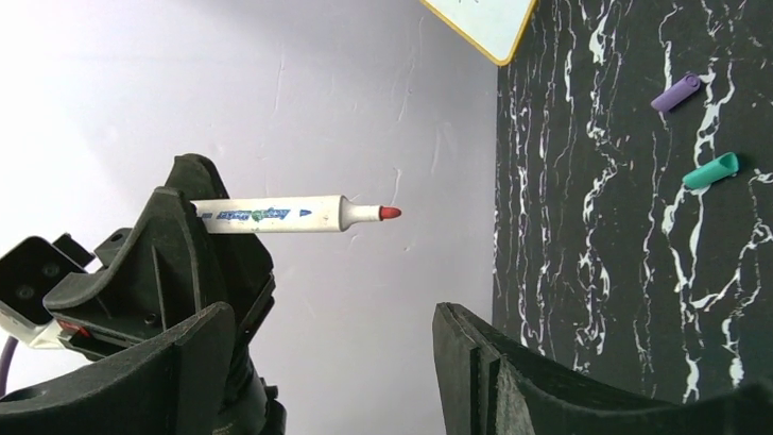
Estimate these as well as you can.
Q1. If the white-barrelled pen at x=290, y=214 and the purple pen cap at x=675, y=93 traded places in a tray, with the white-barrelled pen at x=290, y=214 moving to where the purple pen cap at x=675, y=93 is, which way in the image would the white-barrelled pen at x=290, y=214 move, right or left?
A1. right

Q2. If the image is covered over from the bottom upward, is the teal pen cap at x=710, y=170 hidden before the purple pen cap at x=675, y=93?
A2. yes

Q3. Were the two exactly the same model, which would appear tinier in this gripper's view, the white-barrelled pen at x=290, y=214 or the teal pen cap at x=710, y=170?
A3. the teal pen cap

Q4. If my eyes are on the white-barrelled pen at x=290, y=214 and I'm where the camera is, should I glance left or right to spot the teal pen cap at x=710, y=170?
A4. right

Q5. Are both of these false from the camera's view: 'the teal pen cap at x=710, y=170 is right of the gripper' and 'the gripper is left of the teal pen cap at x=710, y=170'?
A5. no

Q6. Rotating the picture 90 degrees counterclockwise, which would sit farther right, the purple pen cap at x=675, y=93 or the teal pen cap at x=710, y=170?
A6. the teal pen cap

